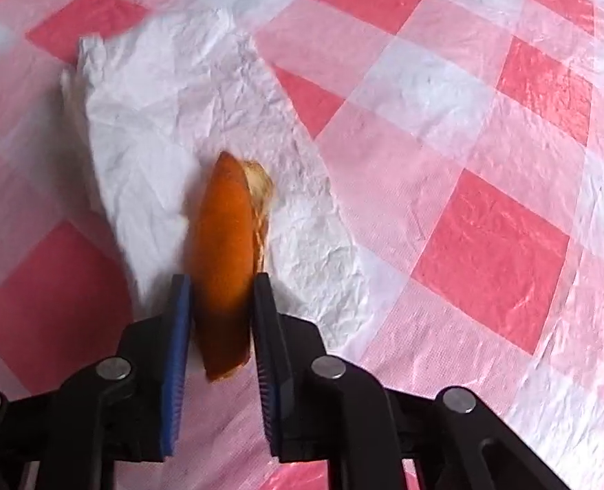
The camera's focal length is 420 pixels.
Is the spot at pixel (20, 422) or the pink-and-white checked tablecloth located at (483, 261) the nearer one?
the spot at pixel (20, 422)
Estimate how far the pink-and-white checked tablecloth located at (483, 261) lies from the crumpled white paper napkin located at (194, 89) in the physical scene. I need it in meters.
about 0.135 meters
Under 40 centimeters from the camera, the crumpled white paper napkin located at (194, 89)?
yep
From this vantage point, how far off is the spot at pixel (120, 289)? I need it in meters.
about 0.132 meters
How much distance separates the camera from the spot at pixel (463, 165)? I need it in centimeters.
about 16.2 centimeters
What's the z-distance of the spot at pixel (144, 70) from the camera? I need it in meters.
about 0.164 meters
